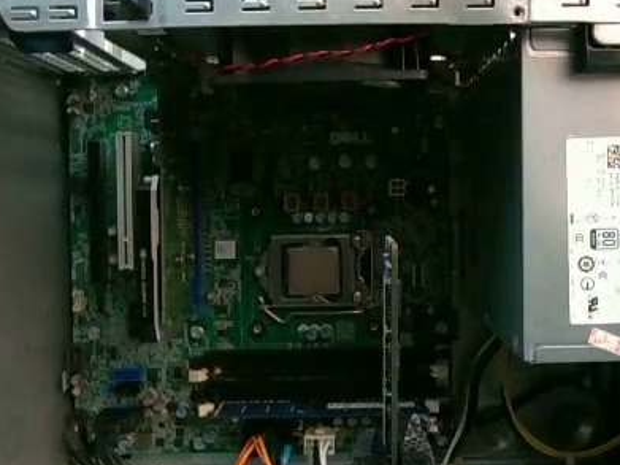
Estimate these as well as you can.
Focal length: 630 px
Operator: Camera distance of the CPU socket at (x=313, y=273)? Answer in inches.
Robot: Roughly 15.7 in.
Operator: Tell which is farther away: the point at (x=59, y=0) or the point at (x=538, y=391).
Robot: The point at (x=538, y=391).
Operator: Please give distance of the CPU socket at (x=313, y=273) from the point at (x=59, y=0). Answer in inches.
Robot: Roughly 8.5 in.
